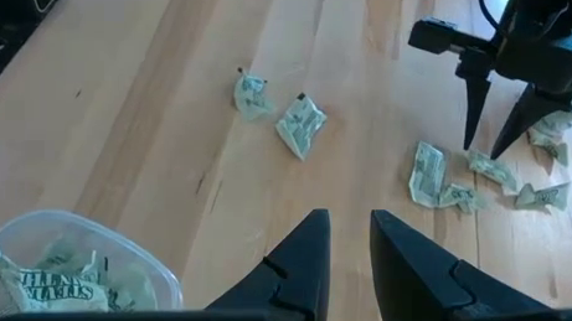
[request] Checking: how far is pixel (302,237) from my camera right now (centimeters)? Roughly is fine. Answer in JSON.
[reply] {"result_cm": 9}
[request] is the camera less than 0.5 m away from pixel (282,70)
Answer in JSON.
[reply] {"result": true}
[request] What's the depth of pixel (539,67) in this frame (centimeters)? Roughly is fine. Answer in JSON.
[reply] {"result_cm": 26}
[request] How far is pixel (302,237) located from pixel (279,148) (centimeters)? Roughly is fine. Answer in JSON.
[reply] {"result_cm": 22}
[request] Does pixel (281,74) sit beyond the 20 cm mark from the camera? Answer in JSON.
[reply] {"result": true}
